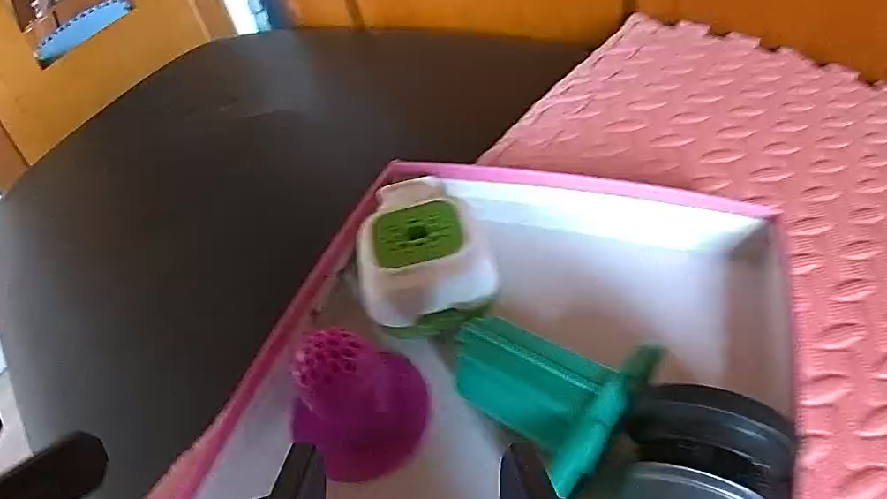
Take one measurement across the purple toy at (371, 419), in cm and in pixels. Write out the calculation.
Actual size ≈ 5.1 cm
Opposite edges: (294, 383), (420, 443)
Size in pixels = sqrt((420 - 294)^2 + (443 - 383)^2) = 140 px
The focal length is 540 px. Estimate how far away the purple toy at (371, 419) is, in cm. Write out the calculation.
Distance = focal length * actual size / size in pixels = 540 * 5.1 / 140 = 19.7 cm
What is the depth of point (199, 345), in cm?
28.8
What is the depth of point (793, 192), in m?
0.24
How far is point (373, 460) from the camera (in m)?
0.19
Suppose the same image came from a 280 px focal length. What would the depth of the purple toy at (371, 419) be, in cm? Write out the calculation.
Distance = focal length * actual size / size in pixels = 280 * 5.1 / 140 = 10.2 cm
